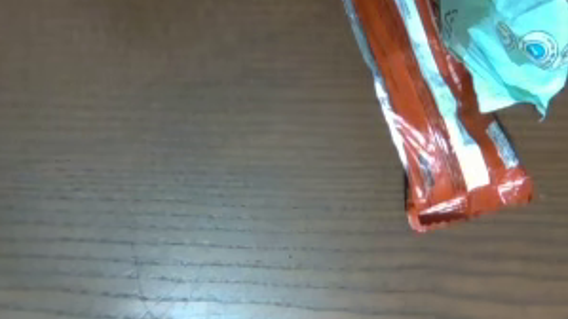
Please report the distance between the lens and the spot at pixel column 473, row 23. Roughly is fine. Answer in a sentence.
Answer:
As far as I can tell, the spot at pixel column 473, row 23 is 211 mm from the camera.
Is the spot at pixel column 441, row 236 nearer than 100 mm to the camera or not?
Answer:
no
Please compute the straight-line distance between the spot at pixel column 496, row 82 and the spot at pixel column 485, row 116. Roughly is fine. Answer in a sentence.
Answer:
The 3D distance between the spot at pixel column 496, row 82 and the spot at pixel column 485, row 116 comes to 25 mm.
distance from camera to the spot at pixel column 485, row 116? Roughly is fine. Answer in a sentence.
Answer:
The distance from the camera to the spot at pixel column 485, row 116 comes out to 244 mm.
Depth estimate for the spot at pixel column 118, row 243, please. Roughly is fine. Answer in a sentence.
Answer:
The spot at pixel column 118, row 243 lies at roughly 253 mm from the camera.
What depth does the camera see the spot at pixel column 392, row 18 at? Roughly is fine. Answer in a sentence.
Answer:
The spot at pixel column 392, row 18 has a depth from the camera of 230 mm.
Please report the distance between the lens and the spot at pixel column 466, row 112. Roughly is fine. Answer in a sentence.
Answer:
The camera depth at the spot at pixel column 466, row 112 is 241 mm.
Report the point-to-point distance between the spot at pixel column 118, row 243 and the spot at pixel column 466, row 112. Roughly is fine. Answer in a sentence.
Answer:
A straight line from the spot at pixel column 118, row 243 to the spot at pixel column 466, row 112 would be 149 mm long.
